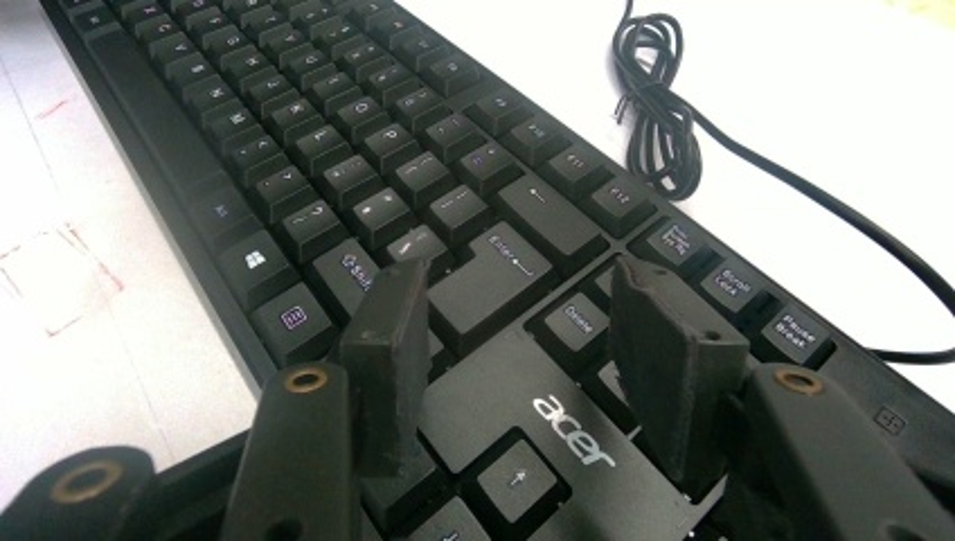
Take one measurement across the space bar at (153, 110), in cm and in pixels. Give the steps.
Physical span ≈ 1.7 cm
Edge pixels: (134, 124), (172, 97)
Span in pixels = sqrt((172 - 134)^2 + (124 - 97)^2) = 47 px
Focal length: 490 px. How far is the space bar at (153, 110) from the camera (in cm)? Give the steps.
Depth = focal length * physical span / span in pixels = 490 * 1.7 / 47 = 17.7 cm
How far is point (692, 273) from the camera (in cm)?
13.8
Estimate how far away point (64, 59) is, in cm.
22.6
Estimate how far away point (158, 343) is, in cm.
14.6
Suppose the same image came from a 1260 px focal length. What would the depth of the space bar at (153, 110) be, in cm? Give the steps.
Depth = focal length * physical span / span in pixels = 1260 * 1.7 / 47 = 45.6 cm
